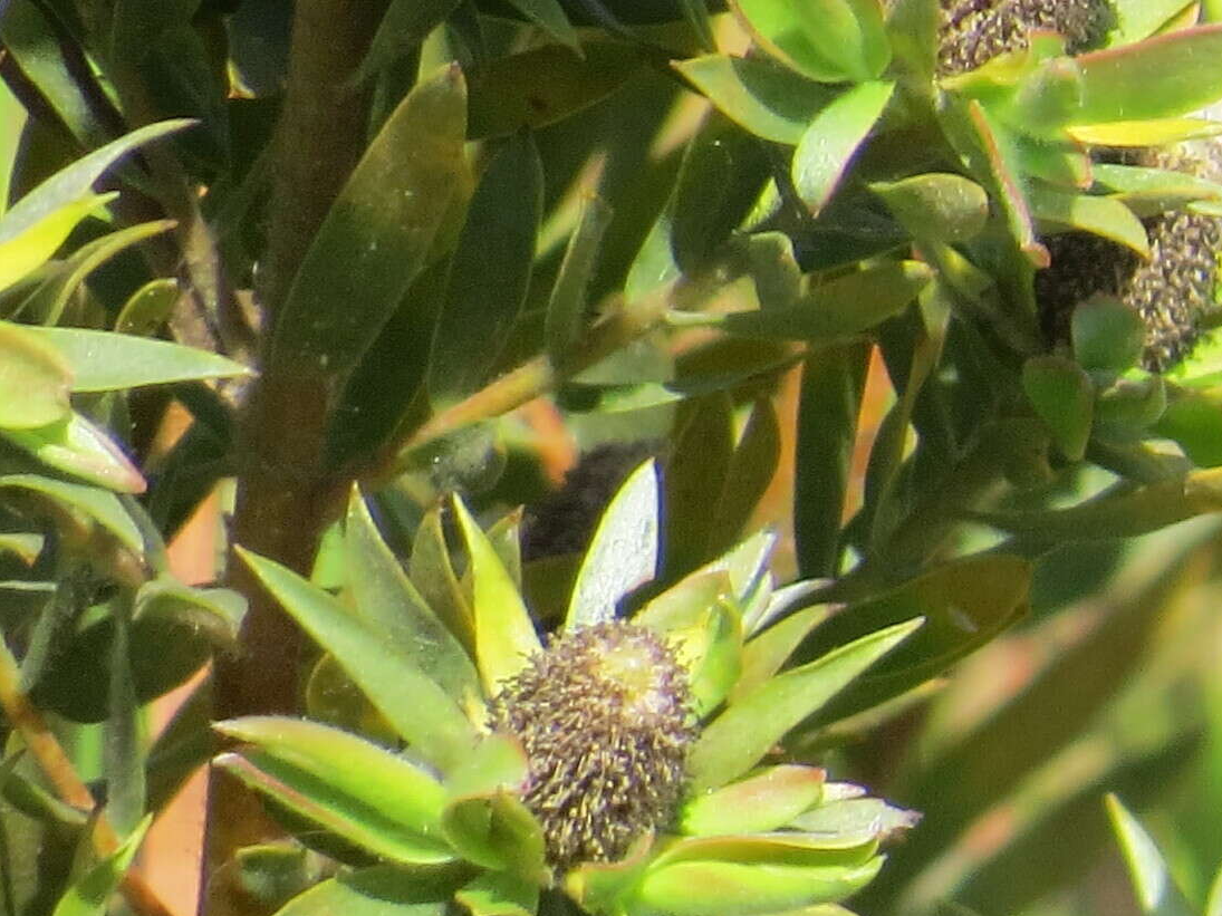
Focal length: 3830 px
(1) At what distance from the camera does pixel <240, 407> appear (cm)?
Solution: 27.2 centimetres
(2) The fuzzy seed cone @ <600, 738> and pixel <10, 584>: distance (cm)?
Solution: 5.3 centimetres
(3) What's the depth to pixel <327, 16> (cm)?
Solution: 25.9 centimetres
